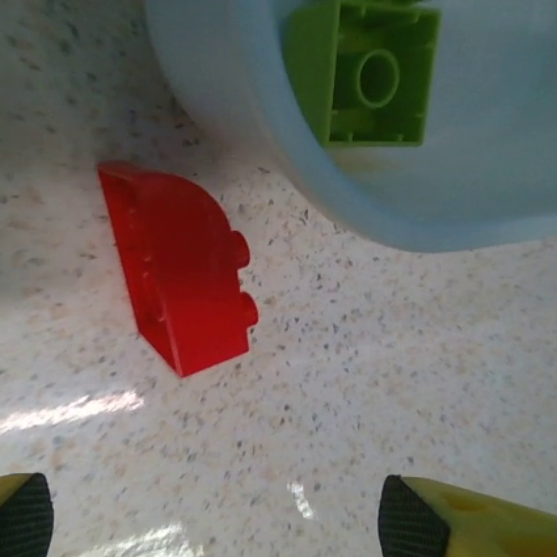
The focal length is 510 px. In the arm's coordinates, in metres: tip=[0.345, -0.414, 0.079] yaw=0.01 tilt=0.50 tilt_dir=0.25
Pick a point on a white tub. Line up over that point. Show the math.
White tub: pixel (418, 230)
Spot straight below the gripper: (113, 366)
Gap right in the image ≈ 0.037 m
Gap up in the image ≈ 0.048 m
Image right, in the arm's axes = (cos(yaw), sin(yaw)) = (cos(0.01), sin(0.01)) = (1.000, 0.010)
Image up, in the arm's axes = (-sin(yaw), cos(yaw)) = (-0.010, 1.000)
Move = gap right × image right + gap up × image up = 0.037 × (1.000, 0.010) + 0.048 × (-0.010, 1.000) = (0.037, 0.048) m
New position = tip + move = (0.345, -0.414) + (0.037, 0.048) = (0.382, -0.366) m
Length of the move = √(0.037² + 0.048²) = 0.061 m
Lined up before the move (within 0.02 m)? 0.061 ≥ 0.02, so no
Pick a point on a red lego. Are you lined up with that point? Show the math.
Red lego: pixel (182, 282)
Spot straight below the gripper: (113, 366)
Gap right in the image ≈ 0.008 m
Gap up in the image ≈ 0.032 m
Image right, in the arm's axes = (cos(yaw), sin(yaw)) = (cos(0.01), sin(0.01)) = (1.000, 0.010)
Image up, in the arm's axes = (-sin(yaw), cos(yaw)) = (-0.010, 1.000)
Move = gap right × image right + gap up × image up = 0.008 × (1.000, 0.010) + 0.032 × (-0.010, 1.000) = (0.008, 0.032) m
New position = tip + move = (0.345, -0.414) + (0.008, 0.032) = (0.353, -0.382) m
Length of the move = √(0.008² + 0.032²) = 0.033 m
Lined up (within 0.02 m)? 0.033 ≥ 0.02, so no
